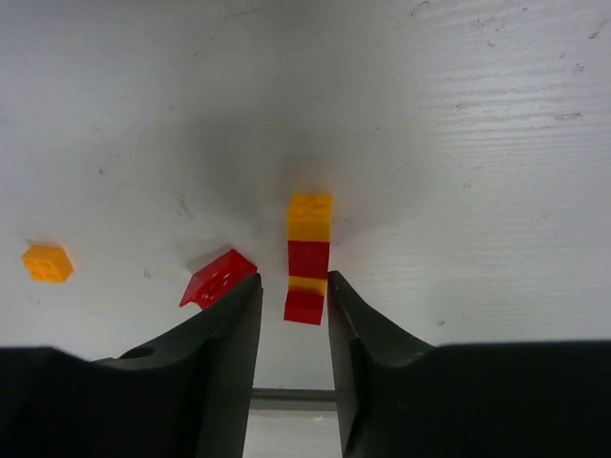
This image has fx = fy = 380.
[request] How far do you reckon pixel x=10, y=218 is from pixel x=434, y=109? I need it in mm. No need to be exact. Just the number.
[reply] 188
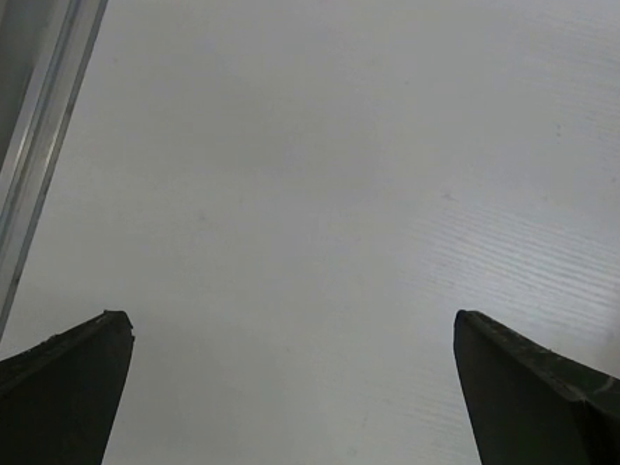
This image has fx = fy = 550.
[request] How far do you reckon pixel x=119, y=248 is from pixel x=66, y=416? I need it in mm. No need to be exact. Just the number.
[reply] 249
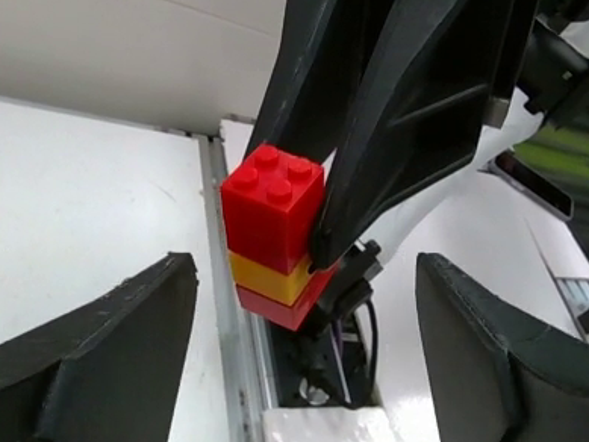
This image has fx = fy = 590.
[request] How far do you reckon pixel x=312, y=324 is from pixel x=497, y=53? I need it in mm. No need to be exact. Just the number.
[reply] 451
